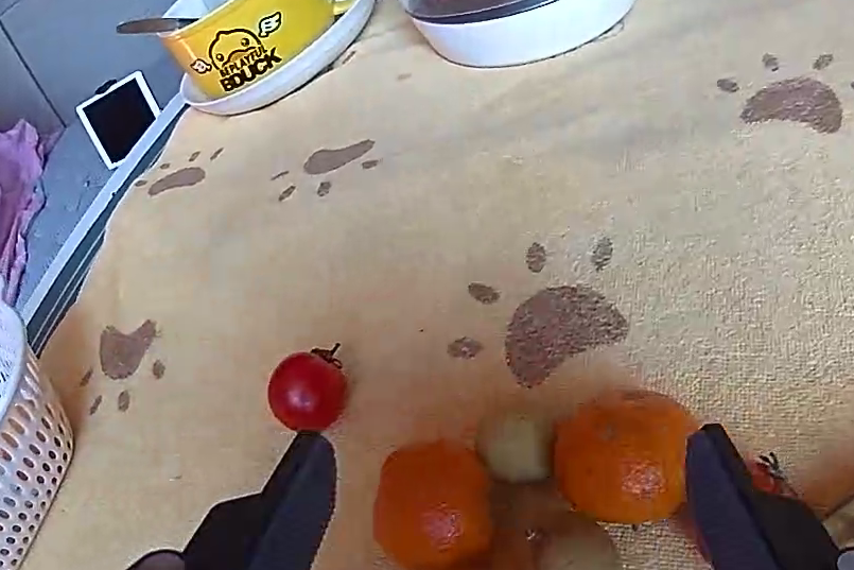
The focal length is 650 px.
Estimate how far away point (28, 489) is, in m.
0.221
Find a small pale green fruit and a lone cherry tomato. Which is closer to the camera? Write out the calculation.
Small pale green fruit: at (516, 445), depth ≈ 18.1 cm
Lone cherry tomato: at (306, 389), depth ≈ 21.9 cm
Depths: 18.1 < 21.9
Answer: small pale green fruit
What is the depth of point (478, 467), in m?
0.174
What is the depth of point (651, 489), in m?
0.155
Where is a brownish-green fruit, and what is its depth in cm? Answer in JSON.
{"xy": [576, 564], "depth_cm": 15.0}
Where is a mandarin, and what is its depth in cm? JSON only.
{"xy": [433, 505], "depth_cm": 16.4}
